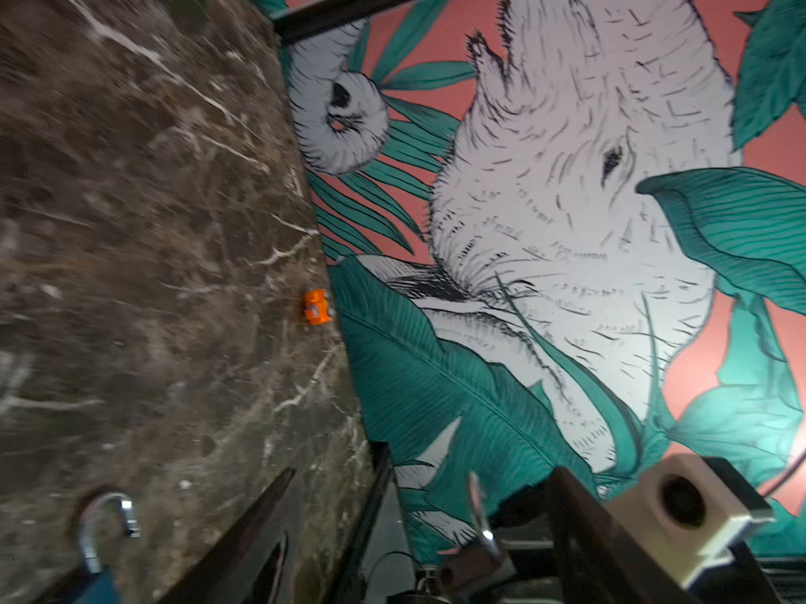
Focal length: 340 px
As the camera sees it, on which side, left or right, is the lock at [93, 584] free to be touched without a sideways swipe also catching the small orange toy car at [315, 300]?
left
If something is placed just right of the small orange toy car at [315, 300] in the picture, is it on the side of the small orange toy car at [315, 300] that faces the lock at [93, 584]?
no
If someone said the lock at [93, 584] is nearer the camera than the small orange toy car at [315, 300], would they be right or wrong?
right
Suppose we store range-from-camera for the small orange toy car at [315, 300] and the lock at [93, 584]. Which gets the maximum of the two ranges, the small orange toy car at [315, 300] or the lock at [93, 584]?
the small orange toy car
